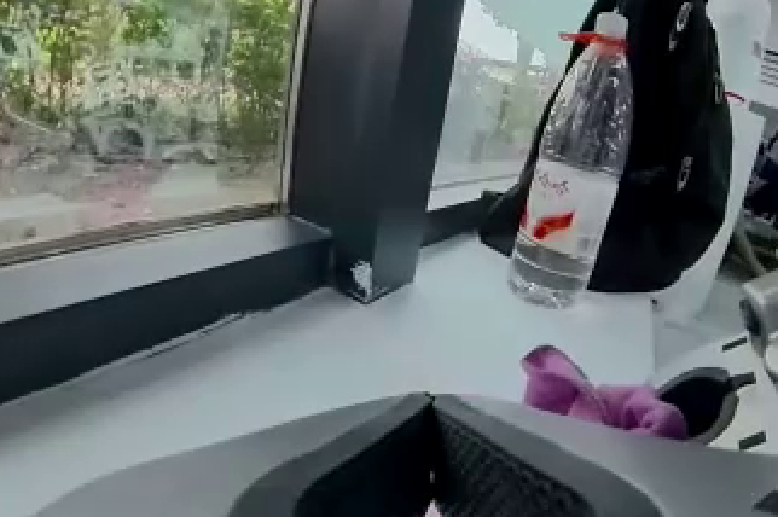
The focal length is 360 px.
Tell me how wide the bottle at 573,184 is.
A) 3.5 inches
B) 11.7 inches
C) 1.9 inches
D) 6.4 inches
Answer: A
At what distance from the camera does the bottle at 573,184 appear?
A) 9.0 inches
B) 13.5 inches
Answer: B
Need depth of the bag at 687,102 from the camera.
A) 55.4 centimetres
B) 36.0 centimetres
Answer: B
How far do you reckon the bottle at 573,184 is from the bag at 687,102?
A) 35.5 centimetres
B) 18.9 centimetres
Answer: B
